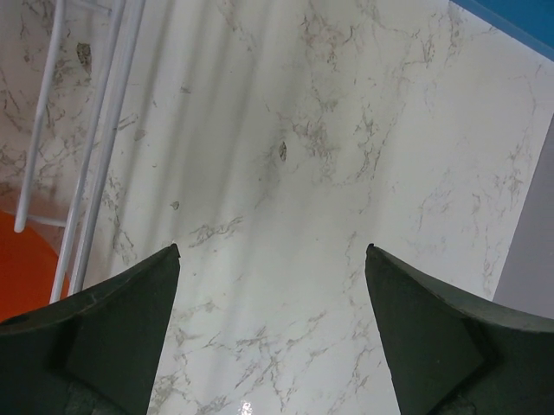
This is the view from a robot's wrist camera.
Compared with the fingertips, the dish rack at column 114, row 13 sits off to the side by 85 millimeters left.
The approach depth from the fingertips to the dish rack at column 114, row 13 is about 118 millimeters.
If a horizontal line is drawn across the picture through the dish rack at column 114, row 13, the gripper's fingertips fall below it.
